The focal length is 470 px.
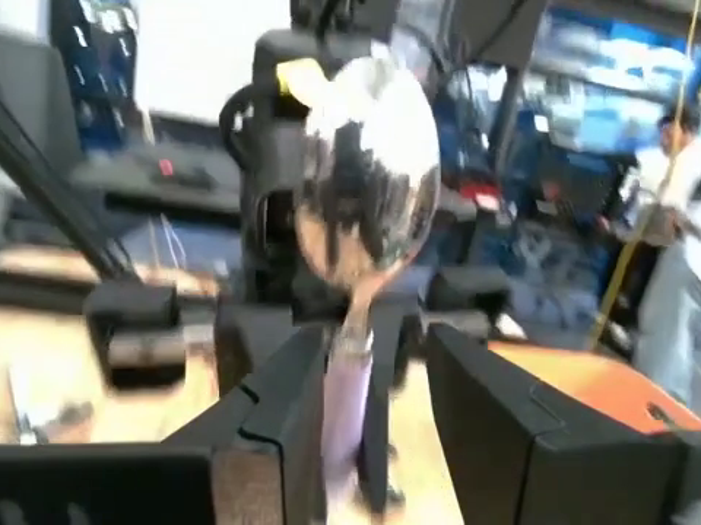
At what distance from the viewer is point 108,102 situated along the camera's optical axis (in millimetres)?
3151

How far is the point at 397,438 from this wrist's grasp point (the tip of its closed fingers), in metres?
0.36

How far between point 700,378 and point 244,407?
3737 millimetres

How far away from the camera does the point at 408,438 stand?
44.0 cm

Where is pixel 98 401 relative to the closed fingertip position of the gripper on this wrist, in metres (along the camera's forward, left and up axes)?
(0.280, 0.219, -0.099)

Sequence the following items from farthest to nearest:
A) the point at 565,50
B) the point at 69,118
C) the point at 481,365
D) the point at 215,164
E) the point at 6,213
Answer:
1. the point at 565,50
2. the point at 69,118
3. the point at 6,213
4. the point at 215,164
5. the point at 481,365

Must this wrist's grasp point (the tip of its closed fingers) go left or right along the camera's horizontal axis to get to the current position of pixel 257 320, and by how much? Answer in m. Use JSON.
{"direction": "left", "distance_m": 0.043}

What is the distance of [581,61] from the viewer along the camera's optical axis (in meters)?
3.61

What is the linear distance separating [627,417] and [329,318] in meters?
0.41

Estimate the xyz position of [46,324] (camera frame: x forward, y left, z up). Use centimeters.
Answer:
(47.9, 31.8, -6.5)

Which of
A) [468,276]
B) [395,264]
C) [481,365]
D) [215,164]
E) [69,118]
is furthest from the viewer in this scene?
[69,118]

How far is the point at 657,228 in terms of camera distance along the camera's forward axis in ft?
7.88

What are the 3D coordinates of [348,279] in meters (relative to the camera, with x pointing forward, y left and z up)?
(0.111, 0.001, -0.004)

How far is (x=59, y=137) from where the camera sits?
2.00 meters

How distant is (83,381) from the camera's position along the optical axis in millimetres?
410

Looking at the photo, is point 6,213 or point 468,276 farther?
point 6,213

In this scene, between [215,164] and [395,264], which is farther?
[215,164]

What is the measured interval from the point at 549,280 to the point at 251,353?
3.53 m

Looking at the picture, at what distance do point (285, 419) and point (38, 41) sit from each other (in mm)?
2431

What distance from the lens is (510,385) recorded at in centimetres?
7.4

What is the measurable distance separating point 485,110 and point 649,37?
4.250ft

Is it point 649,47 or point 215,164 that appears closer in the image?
point 215,164

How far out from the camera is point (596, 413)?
66 mm

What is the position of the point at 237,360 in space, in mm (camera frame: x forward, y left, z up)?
(187, 45, -39)

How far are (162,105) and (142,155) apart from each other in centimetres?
214.6

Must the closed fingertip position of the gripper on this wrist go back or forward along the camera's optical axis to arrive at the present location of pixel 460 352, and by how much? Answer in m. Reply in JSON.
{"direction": "back", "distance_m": 0.021}

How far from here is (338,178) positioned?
9.8 cm
